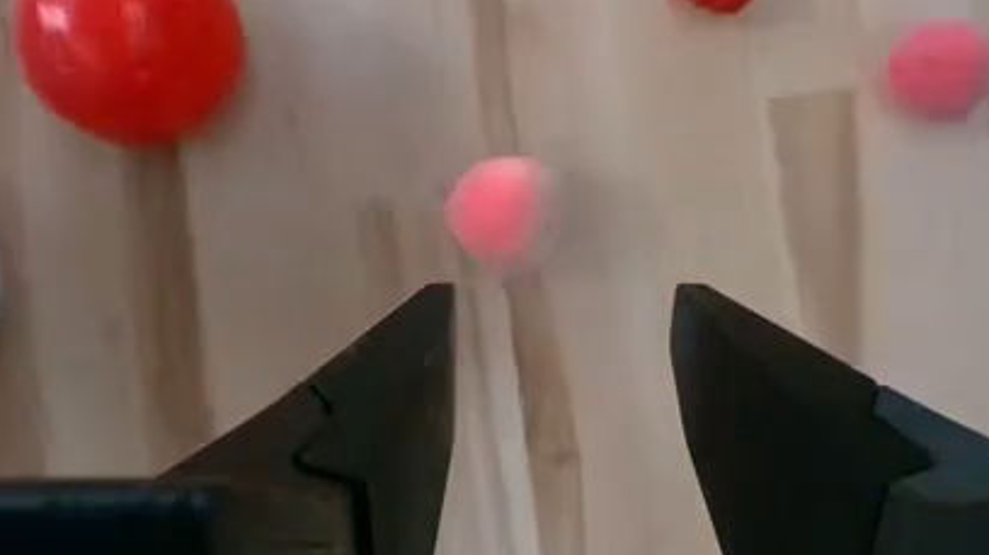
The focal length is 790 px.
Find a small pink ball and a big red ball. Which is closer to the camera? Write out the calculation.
Small pink ball: pixel (498, 202), depth ≈ 21.7 cm
Big red ball: pixel (127, 13), depth ≈ 19.0 cm
Compare the depths: 19.0 < 21.7
Closer: big red ball
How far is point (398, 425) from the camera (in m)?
0.069
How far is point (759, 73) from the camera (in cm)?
25.8
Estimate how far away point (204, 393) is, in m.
0.222
